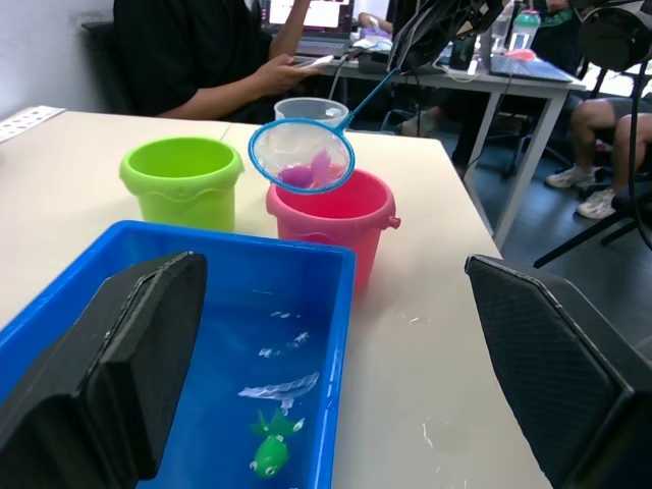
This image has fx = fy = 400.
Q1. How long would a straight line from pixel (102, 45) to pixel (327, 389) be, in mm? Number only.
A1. 1066

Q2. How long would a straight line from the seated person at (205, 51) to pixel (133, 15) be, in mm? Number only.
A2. 158

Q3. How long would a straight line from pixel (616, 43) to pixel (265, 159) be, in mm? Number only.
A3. 329

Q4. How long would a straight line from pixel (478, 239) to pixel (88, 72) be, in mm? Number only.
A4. 1010

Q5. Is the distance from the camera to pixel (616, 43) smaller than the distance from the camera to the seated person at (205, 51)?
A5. Yes

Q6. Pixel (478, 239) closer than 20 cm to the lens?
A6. No

